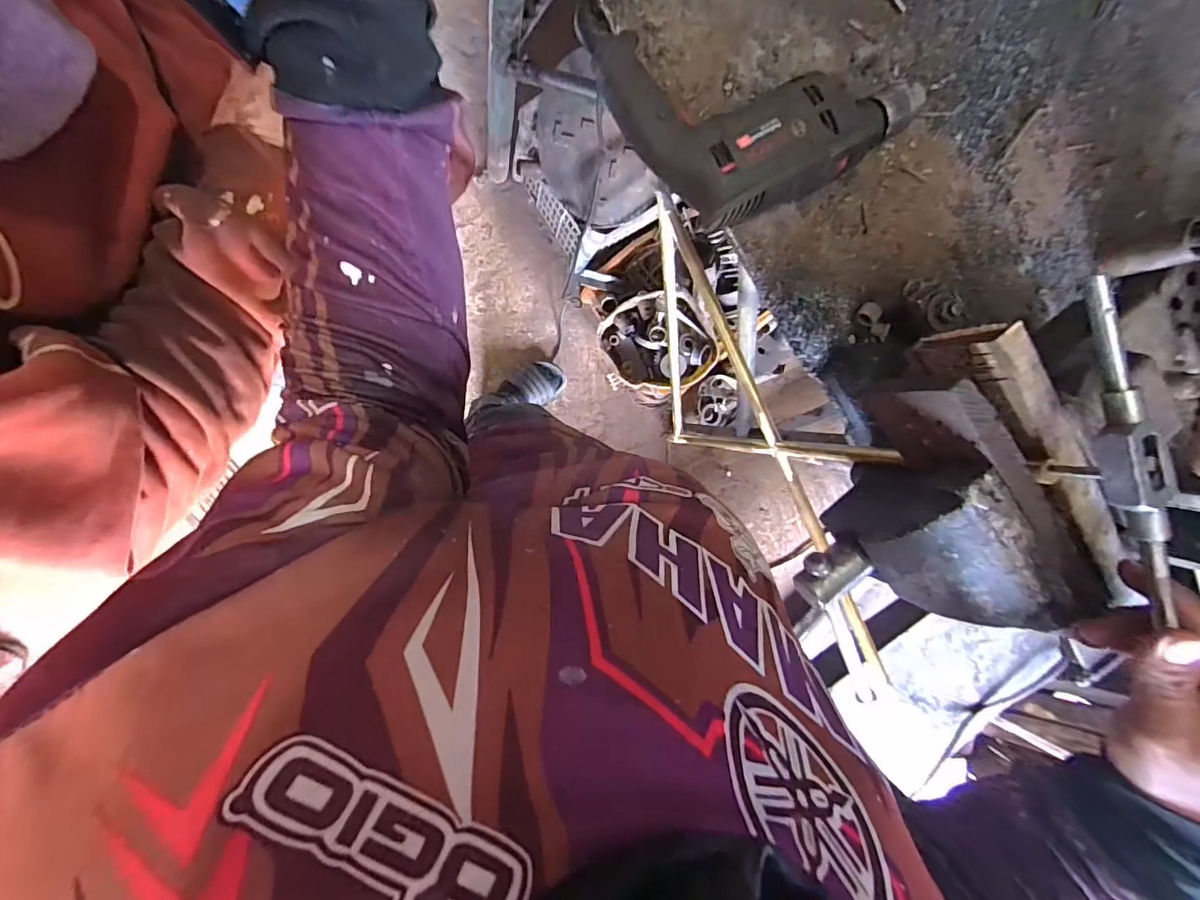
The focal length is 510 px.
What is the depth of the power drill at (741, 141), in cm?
43.9
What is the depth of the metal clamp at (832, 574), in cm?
40.6
